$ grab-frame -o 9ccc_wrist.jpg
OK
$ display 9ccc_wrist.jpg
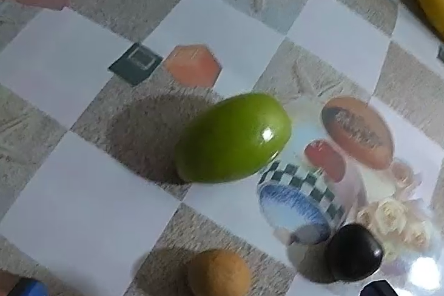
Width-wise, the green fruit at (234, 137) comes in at 36 millimetres.
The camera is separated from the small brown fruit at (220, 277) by 148 millimetres.
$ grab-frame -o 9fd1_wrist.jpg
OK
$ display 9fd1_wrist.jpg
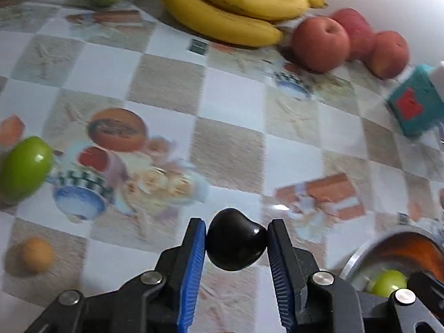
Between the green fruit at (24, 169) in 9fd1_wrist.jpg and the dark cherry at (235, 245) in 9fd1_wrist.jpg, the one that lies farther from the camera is the green fruit.
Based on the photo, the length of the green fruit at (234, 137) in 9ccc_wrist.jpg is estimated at 57 millimetres.
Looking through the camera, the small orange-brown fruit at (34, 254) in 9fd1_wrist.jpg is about 141 millimetres away.
